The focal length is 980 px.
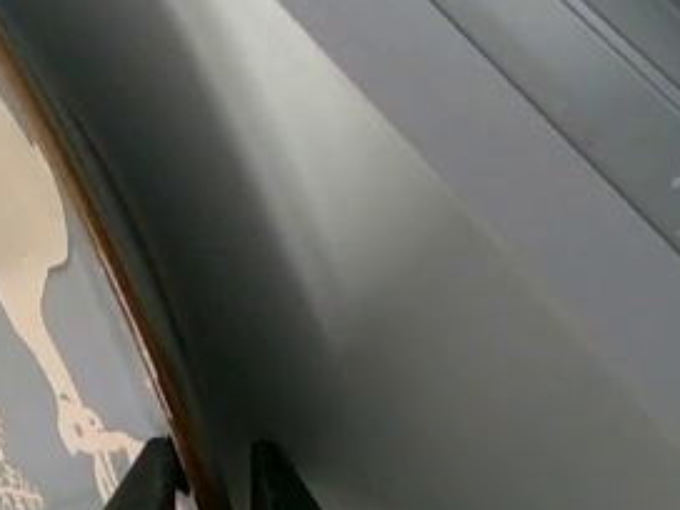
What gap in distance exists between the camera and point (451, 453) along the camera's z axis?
4.97 inches

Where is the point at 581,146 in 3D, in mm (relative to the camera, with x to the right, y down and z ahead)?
(22, -10, 96)

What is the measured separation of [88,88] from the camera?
0.510 feet

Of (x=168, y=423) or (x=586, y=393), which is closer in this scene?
(x=586, y=393)

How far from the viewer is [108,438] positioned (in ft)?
0.552

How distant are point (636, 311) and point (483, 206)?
0.019m

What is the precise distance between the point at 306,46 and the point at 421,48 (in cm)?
1.7

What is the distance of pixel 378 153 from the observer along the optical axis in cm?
11.5

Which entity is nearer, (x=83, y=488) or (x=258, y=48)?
(x=258, y=48)

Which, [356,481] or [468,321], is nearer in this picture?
[468,321]

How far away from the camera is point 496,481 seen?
0.399 ft

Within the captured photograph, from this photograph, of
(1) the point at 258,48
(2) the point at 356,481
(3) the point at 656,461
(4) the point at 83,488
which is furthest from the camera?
(4) the point at 83,488

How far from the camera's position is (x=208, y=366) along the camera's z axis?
0.163 metres

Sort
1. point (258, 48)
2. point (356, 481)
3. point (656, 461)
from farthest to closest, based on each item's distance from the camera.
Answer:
1. point (356, 481)
2. point (258, 48)
3. point (656, 461)

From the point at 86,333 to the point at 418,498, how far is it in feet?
0.196

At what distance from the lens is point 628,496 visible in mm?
107

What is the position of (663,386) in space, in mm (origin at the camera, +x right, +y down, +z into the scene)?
(31, 13, 98)

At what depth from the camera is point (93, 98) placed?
0.155 meters

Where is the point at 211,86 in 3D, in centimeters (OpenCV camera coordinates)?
(-1.7, -2.2, 13.2)

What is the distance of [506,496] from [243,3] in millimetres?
68

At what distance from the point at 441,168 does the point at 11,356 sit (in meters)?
0.110

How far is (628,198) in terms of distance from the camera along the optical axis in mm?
95
